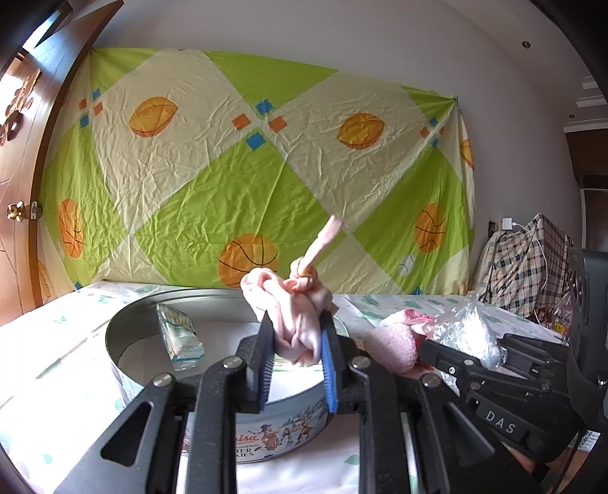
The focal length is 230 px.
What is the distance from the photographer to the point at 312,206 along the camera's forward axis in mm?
552

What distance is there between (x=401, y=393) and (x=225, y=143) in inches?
22.42

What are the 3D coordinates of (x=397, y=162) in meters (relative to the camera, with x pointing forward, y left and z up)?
(0.583, -0.288, 0.279)

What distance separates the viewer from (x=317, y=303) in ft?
0.38

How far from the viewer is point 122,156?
1.414 ft

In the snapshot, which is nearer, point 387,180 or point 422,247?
point 387,180

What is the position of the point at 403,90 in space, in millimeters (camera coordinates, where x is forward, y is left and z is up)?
(554, -351, 557)

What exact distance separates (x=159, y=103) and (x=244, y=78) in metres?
0.24

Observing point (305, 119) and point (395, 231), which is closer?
point (305, 119)

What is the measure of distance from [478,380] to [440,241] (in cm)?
68.4

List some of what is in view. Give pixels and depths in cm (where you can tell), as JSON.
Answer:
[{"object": "checked bag", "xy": [528, 270]}, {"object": "round cookie tin", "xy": [253, 439], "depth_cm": 11.9}, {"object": "knotted pink cloth", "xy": [295, 312], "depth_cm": 10.6}]

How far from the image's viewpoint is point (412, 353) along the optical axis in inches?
9.69

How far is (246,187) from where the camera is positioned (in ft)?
1.69

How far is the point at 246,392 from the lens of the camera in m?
0.07

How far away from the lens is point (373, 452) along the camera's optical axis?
38 mm

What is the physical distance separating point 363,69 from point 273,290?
30.48 inches

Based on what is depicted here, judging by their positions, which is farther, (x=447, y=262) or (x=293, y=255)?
(x=447, y=262)

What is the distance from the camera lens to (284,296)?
4.22 inches
